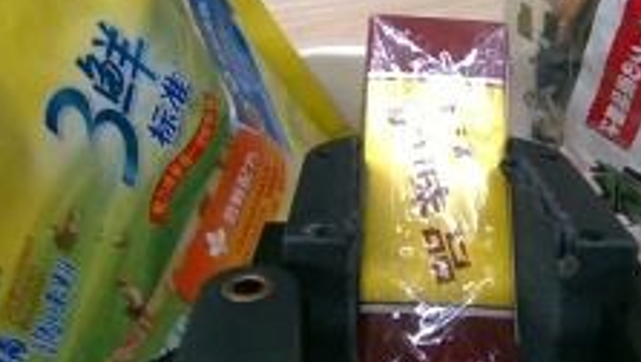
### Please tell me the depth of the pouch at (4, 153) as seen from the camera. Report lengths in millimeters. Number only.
101

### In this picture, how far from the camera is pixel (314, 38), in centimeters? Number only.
34

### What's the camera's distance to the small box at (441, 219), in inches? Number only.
4

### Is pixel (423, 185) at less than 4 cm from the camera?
no

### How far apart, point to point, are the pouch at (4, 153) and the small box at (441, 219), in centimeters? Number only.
7

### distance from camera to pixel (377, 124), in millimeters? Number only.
108

